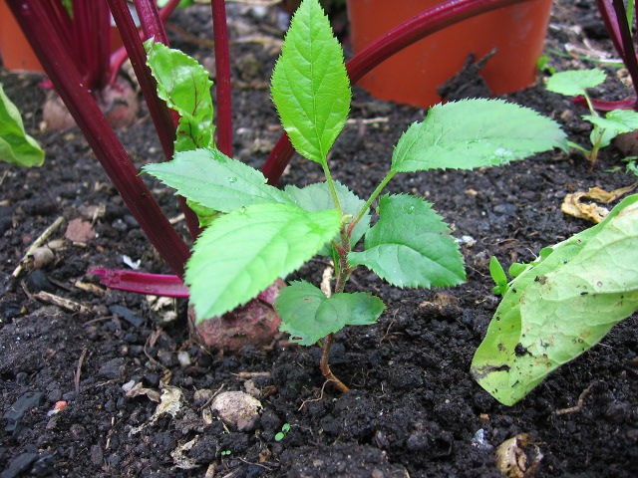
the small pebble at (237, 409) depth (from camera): 12 inches
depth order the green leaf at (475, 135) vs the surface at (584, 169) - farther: The surface at (584, 169)
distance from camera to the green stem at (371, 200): 11 inches
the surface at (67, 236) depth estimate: 15 inches
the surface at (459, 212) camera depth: 15 inches
